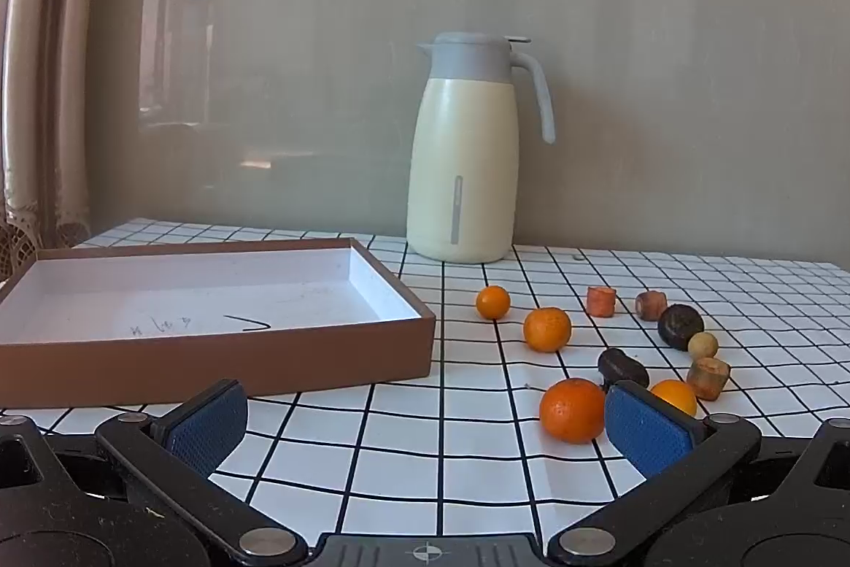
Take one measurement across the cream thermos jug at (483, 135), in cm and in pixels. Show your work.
True span ≈ 27.2 cm
Endpoints: (472, 263), (493, 36)
Apparent span = √((493 - 472)² + (263 - 36)²) = 228 px
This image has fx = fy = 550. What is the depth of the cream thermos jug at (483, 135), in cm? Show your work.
Distance = focal length × true span / apparent span = 550 × 27.2 / 228 = 65.6 cm
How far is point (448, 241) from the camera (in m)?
0.645
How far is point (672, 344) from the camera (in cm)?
44.5
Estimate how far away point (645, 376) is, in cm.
36.1
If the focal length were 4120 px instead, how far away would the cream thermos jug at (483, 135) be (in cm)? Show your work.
Distance = focal length × true span / apparent span = 4120 × 27.2 / 228 = 491.5 cm
